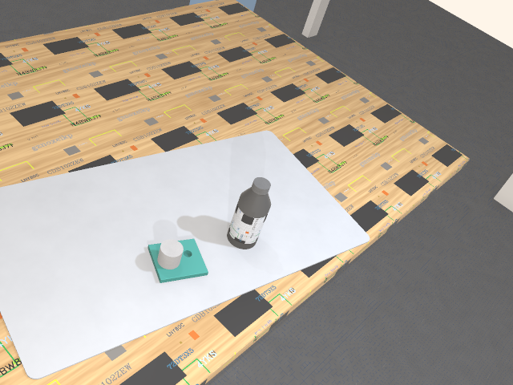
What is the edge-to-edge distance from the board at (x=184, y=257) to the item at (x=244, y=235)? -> 64 mm.
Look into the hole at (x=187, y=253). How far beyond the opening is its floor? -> 8 mm.
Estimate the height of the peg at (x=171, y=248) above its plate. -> 32 mm.
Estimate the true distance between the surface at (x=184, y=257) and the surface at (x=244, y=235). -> 111 mm.
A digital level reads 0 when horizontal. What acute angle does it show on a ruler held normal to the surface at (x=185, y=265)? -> 90°.
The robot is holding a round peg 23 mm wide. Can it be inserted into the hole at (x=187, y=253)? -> No.
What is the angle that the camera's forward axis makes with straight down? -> 49°.
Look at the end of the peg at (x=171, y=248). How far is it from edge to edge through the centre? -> 37 mm.
